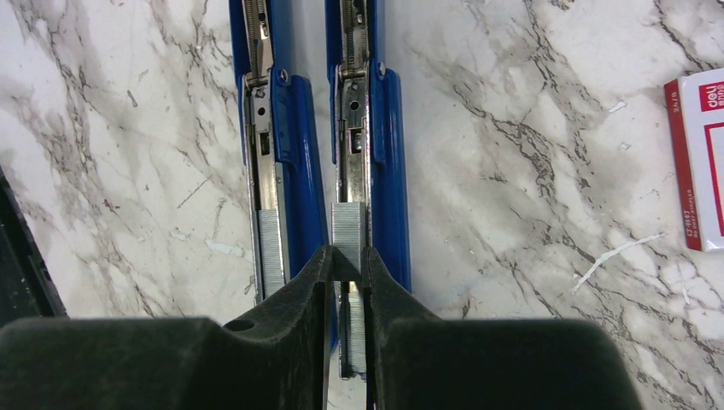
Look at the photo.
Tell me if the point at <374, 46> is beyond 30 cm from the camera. No
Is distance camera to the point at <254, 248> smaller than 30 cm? Yes
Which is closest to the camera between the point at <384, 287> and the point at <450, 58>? point at <384, 287>
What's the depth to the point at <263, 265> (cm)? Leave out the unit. 17.7
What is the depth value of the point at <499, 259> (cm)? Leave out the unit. 17.2
